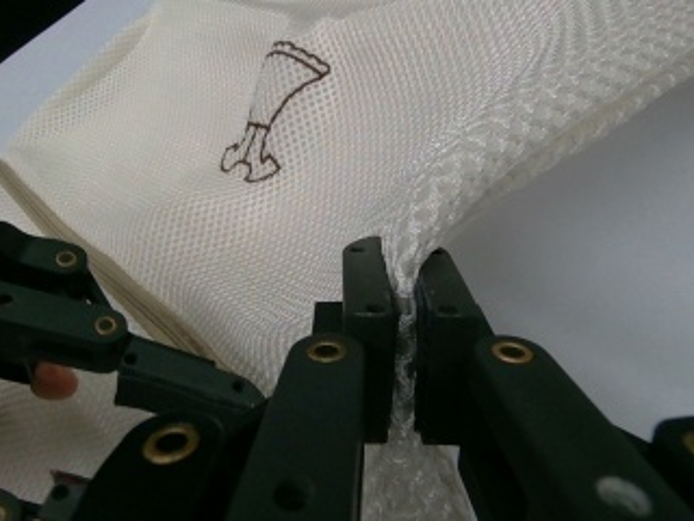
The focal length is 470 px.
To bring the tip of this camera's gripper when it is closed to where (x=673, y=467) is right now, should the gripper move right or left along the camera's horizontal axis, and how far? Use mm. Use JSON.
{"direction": "right", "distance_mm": 28}

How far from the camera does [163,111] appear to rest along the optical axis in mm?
276

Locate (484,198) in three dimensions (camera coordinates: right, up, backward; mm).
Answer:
(31, 14, -104)

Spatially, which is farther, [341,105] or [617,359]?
[341,105]

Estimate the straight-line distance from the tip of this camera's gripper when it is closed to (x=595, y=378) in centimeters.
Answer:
8.0

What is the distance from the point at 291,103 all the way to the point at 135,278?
10.7cm

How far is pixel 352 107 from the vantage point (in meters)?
0.208

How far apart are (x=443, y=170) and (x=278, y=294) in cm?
10.0

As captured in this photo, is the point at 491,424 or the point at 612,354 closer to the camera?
the point at 491,424

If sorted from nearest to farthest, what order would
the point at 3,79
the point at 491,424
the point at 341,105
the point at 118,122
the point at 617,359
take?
the point at 491,424
the point at 617,359
the point at 341,105
the point at 118,122
the point at 3,79

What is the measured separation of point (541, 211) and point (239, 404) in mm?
133

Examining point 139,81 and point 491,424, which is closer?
point 491,424

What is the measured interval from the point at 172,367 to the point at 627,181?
0.169 metres

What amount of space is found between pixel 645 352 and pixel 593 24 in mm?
98

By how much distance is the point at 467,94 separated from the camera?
179 millimetres

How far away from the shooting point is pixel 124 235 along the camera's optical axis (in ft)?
0.739

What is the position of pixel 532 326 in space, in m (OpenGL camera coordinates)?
(0.062, -0.022, -0.158)

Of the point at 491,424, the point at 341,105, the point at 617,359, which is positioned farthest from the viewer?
the point at 341,105

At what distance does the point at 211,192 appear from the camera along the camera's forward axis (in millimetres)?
223

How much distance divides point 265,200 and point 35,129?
19.7 cm

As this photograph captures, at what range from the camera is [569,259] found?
0.547ft

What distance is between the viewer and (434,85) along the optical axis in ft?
0.619

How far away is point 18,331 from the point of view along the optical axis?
9.6 cm

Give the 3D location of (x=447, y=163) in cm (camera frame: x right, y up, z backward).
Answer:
(2.2, 2.1, -10.1)

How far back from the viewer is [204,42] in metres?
0.286

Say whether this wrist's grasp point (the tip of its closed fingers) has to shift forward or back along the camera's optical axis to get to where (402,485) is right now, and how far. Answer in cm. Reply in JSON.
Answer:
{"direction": "back", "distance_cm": 2.6}

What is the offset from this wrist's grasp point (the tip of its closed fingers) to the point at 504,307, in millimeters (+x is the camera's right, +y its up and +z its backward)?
(45, -10, -52)
